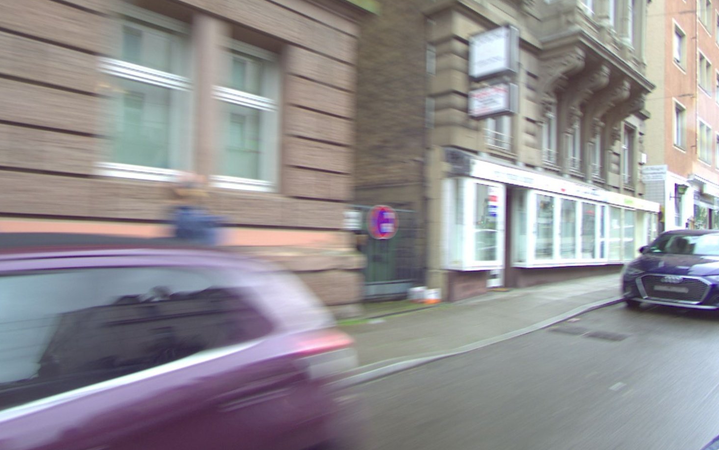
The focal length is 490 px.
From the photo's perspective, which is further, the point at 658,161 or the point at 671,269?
the point at 658,161

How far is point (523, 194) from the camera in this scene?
1138cm

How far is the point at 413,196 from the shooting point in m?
10.0

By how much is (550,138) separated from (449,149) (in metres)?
5.11

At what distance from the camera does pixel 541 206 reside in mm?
12051

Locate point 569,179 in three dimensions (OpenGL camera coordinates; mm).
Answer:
(4941, 1038, -12206)

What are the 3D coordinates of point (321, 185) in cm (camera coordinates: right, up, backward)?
(-54, 53, -681)

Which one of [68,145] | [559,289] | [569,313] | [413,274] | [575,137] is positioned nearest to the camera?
[68,145]

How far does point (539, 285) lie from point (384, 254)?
4093 mm

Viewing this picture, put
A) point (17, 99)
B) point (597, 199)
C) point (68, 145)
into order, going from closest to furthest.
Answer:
point (17, 99)
point (68, 145)
point (597, 199)

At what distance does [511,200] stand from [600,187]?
3.88 m

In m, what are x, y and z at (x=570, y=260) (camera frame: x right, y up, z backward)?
(5.01, -0.82, -12.34)

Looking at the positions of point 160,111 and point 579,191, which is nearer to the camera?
point 160,111

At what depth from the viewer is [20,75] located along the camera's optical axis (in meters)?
4.16

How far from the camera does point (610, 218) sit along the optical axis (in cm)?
1436

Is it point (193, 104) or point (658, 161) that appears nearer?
point (193, 104)

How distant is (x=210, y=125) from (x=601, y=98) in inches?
479

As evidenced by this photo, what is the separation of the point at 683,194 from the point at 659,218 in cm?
325

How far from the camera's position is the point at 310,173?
265 inches

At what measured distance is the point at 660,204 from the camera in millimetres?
17672

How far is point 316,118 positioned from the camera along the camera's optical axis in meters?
6.80

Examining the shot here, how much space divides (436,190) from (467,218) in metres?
0.80

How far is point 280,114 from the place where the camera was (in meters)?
6.69
